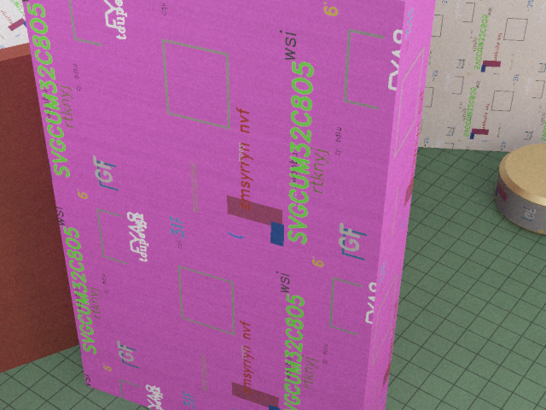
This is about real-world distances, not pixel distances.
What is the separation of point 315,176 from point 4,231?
21.8cm

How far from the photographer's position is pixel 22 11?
61.4 cm

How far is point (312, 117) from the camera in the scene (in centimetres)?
41.3

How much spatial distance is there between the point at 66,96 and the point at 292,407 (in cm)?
21.3

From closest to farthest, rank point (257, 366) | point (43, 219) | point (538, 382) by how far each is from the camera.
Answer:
point (257, 366) → point (43, 219) → point (538, 382)

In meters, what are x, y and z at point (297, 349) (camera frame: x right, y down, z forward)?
(0.013, 0.077, 0.505)

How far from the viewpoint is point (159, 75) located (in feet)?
1.426

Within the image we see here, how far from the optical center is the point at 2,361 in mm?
611

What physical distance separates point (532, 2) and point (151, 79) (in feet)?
1.329

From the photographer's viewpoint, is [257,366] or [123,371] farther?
[123,371]

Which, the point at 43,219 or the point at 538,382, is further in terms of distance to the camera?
the point at 538,382

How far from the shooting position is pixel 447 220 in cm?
74.5

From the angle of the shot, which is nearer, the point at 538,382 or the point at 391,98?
the point at 391,98

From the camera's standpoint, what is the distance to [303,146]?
42.5 cm

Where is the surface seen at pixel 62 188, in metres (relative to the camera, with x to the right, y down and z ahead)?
(-0.113, -0.009, 0.507)

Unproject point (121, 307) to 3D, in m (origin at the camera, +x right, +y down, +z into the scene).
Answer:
(-0.087, 0.059, 0.545)

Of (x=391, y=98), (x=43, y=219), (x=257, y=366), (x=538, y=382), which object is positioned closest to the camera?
(x=391, y=98)

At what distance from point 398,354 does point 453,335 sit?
0.043 metres

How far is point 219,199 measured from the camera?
46.4 centimetres

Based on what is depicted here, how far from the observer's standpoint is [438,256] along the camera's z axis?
2.331 ft

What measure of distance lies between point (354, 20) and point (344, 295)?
0.148m

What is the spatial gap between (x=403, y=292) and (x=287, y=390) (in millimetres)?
179

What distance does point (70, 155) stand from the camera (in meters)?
0.490
